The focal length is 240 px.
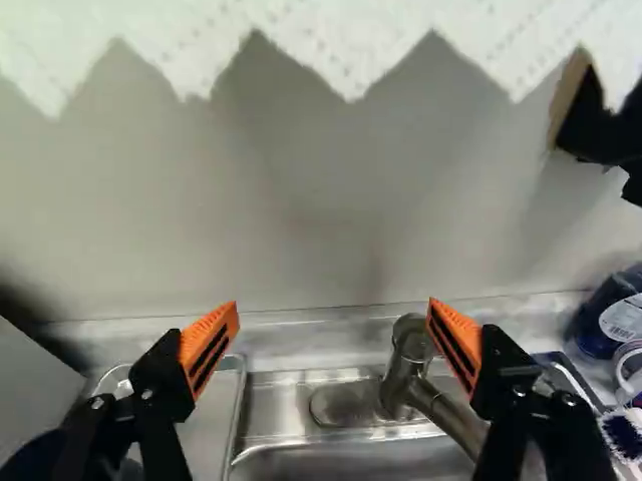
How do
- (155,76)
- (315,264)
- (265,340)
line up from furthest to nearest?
1. (265,340)
2. (315,264)
3. (155,76)

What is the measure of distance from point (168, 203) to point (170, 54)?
0.141 metres

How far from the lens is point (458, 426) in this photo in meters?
0.194

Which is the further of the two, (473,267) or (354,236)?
(473,267)

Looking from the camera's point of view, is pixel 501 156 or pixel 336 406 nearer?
pixel 501 156

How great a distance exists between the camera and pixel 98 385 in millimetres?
372

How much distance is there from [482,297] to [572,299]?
154 millimetres

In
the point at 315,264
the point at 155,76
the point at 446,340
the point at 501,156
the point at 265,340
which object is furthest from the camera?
the point at 265,340

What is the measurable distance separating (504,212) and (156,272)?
1.502ft

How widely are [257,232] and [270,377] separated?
25.7 centimetres

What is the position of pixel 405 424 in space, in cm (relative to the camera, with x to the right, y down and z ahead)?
(10.7, 24.7, 33.9)

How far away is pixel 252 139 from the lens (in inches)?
8.92

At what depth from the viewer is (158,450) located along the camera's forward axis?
3.29 inches

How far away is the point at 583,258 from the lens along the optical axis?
0.354 metres

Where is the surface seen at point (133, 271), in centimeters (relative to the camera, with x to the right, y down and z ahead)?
(-26.6, 2.8, 32.3)

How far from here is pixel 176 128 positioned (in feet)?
0.711

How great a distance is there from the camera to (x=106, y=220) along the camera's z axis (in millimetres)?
273

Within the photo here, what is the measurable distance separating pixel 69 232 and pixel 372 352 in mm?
457

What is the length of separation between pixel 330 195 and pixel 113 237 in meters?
0.267

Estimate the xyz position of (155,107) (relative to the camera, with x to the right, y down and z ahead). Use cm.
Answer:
(-15.1, -12.4, 20.6)

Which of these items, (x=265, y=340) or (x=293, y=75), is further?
(x=265, y=340)

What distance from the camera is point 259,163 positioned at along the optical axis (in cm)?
24.1

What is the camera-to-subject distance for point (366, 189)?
0.870 ft
